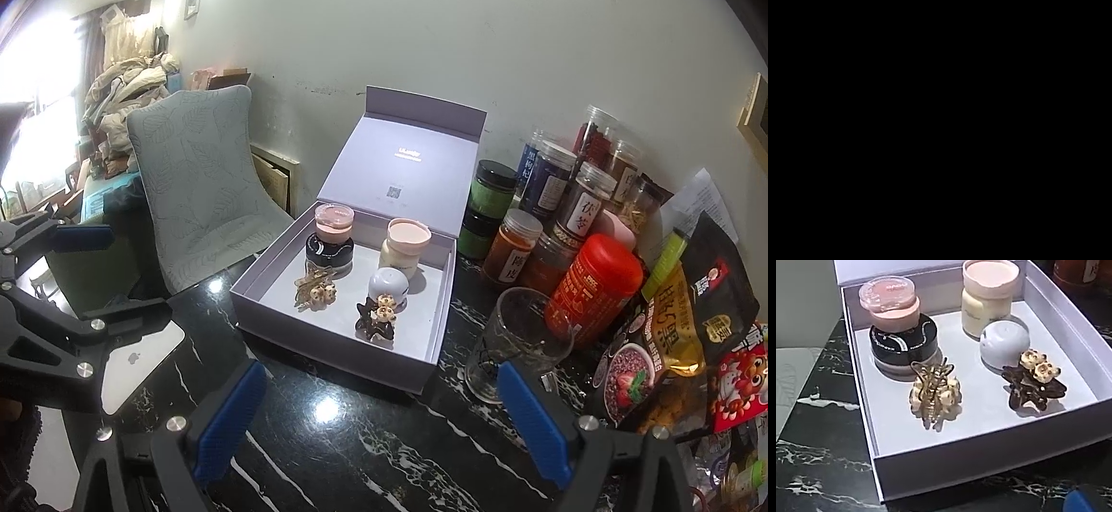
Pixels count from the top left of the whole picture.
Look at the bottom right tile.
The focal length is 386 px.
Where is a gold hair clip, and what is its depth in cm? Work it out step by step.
Location: (935, 395)
Edge pixels: (923, 365), (944, 421)
Size in the image = sqrt((944 - 923)**2 + (421 - 365)**2) = 60 px
Actual size ~ 5.4 cm
Distance = focal length * actual size / size in the image = 386 * 5.4 / 60 = 34.7 cm
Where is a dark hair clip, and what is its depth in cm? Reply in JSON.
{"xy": [1035, 383], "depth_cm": 32.8}
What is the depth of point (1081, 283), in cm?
46.3
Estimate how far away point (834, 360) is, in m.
0.413
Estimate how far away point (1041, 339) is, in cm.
41.1
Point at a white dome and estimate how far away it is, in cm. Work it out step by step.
Location: (1005, 343)
Edge pixels: (981, 358), (1028, 330)
Size in the image = sqrt((1028 - 981)**2 + (358 - 330)**2) = 55 px
Actual size ~ 5.5 cm
Distance = focal length * actual size / size in the image = 386 * 5.5 / 55 = 38.6 cm
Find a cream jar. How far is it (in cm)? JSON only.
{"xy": [988, 298], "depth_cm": 38.0}
